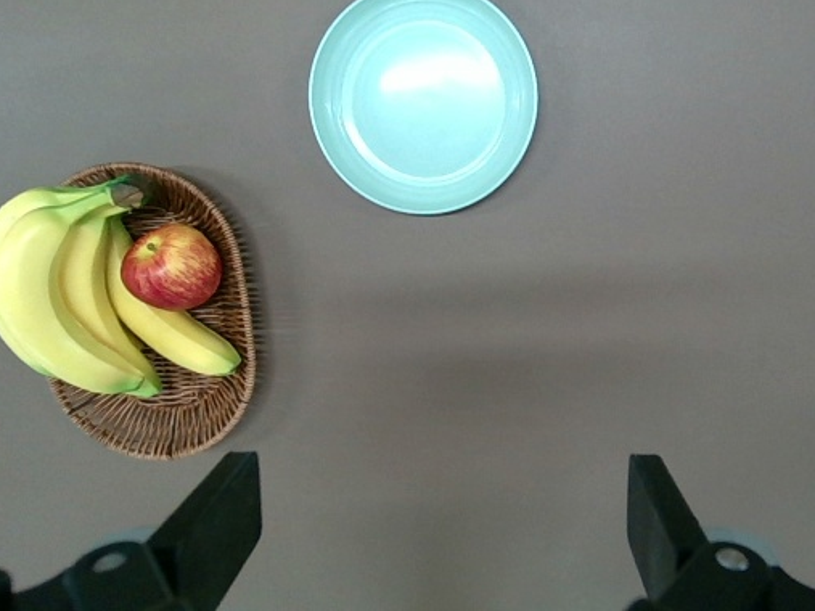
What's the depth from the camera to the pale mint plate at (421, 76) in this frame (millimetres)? 551 mm from the camera.
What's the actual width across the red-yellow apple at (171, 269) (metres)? Roughly 0.08 m.
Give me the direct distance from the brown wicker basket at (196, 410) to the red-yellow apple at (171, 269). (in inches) I'd say 6 in.
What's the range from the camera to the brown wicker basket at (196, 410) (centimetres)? 60 cm.
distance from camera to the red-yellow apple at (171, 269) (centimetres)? About 52 cm from the camera.
